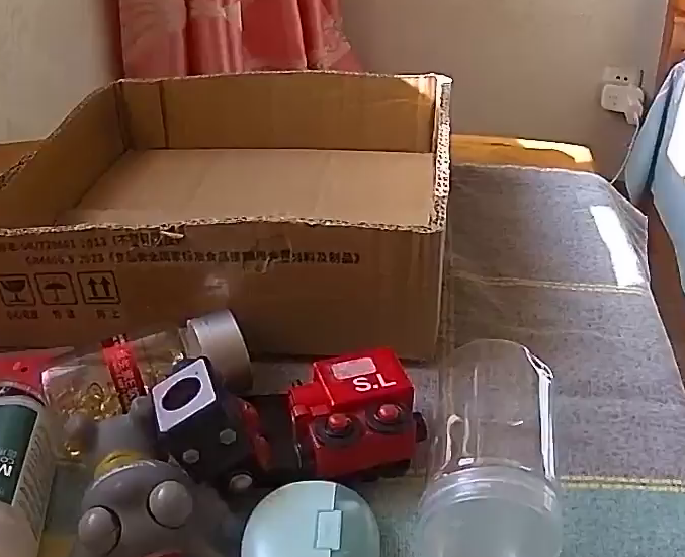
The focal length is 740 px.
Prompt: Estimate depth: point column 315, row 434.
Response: 28.8 cm.

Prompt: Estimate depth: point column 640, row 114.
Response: 149.6 cm.

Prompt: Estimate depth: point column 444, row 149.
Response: 40.6 cm.

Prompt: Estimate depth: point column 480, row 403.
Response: 28.7 cm.

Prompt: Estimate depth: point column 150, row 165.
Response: 55.4 cm.

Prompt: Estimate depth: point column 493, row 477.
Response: 24.5 cm.

